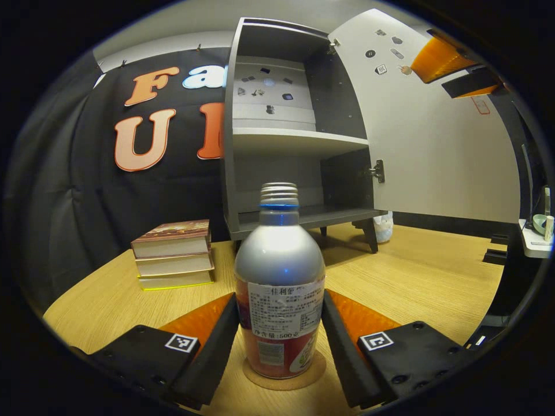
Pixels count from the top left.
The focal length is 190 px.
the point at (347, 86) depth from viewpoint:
420 millimetres.
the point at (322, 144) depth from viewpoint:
397 millimetres.
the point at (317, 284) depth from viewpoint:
98 millimetres.
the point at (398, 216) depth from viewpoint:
725 millimetres.
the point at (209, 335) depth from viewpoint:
73 millimetres.
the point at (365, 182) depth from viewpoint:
444 millimetres.
